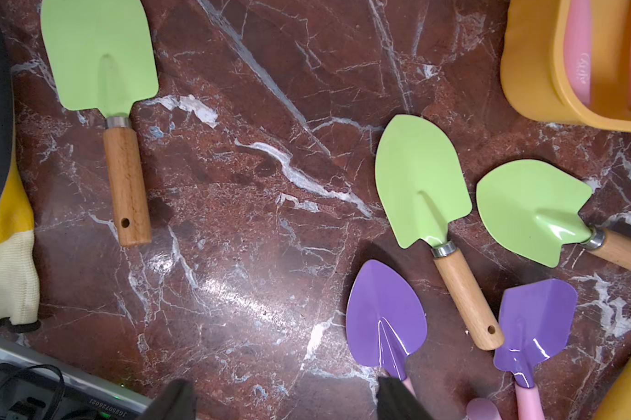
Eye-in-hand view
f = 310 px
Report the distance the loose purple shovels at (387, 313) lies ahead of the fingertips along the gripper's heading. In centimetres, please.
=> 14.4 centimetres
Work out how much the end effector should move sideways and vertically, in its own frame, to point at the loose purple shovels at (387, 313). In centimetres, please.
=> right 9.0 centimetres and down 10.3 centimetres
